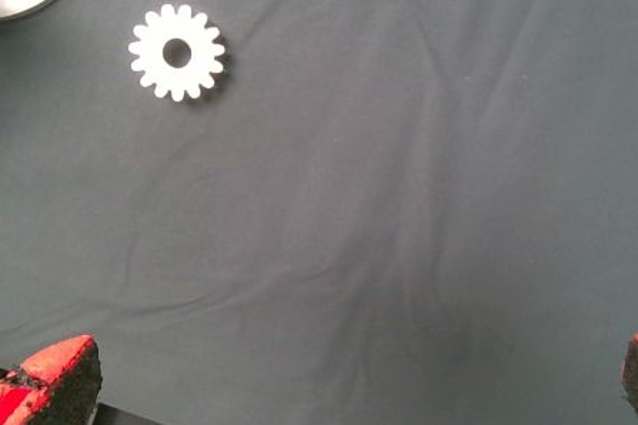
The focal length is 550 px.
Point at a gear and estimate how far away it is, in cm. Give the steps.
Pixel: (176, 50)
Endpoints: (132, 52), (224, 52)
Size in pixels = 224 - 132 = 92 px
Actual size ≈ 5.2 cm
Distance = focal length * actual size / size in pixels = 550 * 5.2 / 92 = 31.1 cm
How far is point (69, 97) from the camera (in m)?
0.330
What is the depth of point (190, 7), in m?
0.325
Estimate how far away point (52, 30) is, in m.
0.322
